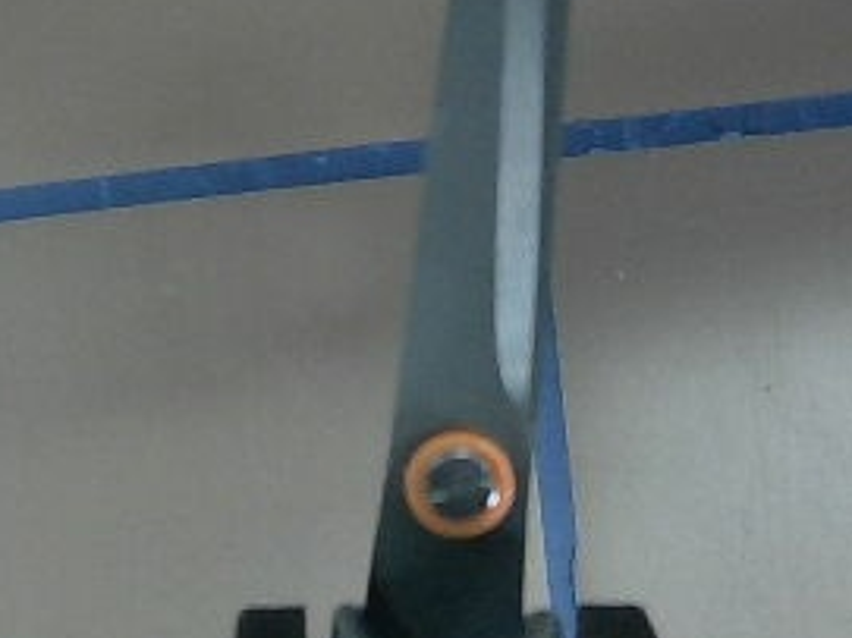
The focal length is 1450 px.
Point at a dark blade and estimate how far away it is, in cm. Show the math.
Pixel: (448, 595)
Endpoints: (429, 149), (554, 159)
Size in pixels = √((554 - 429)² + (159 - 149)²) = 125 px
True size ≈ 1.2 cm
Depth = focal length × true size / size in pixels = 1450 × 1.2 / 125 = 13.9 cm
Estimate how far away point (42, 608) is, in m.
0.44
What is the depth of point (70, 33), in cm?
42.2
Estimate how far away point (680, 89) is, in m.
0.41
